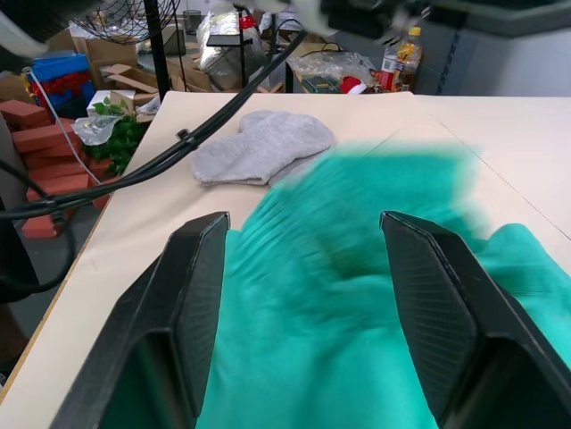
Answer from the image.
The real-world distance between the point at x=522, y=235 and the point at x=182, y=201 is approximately 0.266 m.
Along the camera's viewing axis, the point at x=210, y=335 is 0.074 m out.
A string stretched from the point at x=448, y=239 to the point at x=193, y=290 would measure 0.053 m.
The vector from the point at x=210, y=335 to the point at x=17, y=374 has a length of 0.176 m.
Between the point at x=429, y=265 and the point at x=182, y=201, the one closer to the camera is the point at x=429, y=265.
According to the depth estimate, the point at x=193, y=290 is 0.065 m from the camera.
